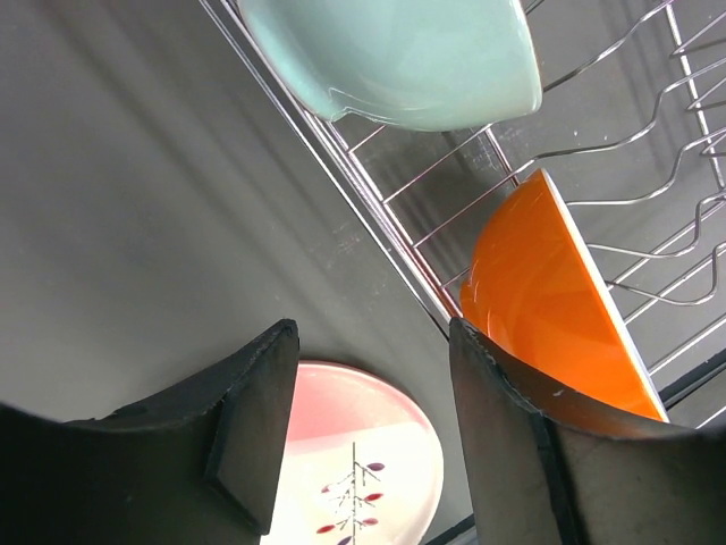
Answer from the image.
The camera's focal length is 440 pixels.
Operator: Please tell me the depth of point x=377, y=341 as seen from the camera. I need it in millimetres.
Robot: Approx. 271 millimeters
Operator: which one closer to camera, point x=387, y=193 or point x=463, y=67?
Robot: Point x=463, y=67
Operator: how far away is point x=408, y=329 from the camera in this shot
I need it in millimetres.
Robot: Approx. 273 millimeters
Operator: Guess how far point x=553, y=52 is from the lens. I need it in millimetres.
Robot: Approx. 236 millimeters
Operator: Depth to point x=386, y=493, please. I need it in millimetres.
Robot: Approx. 305 millimeters
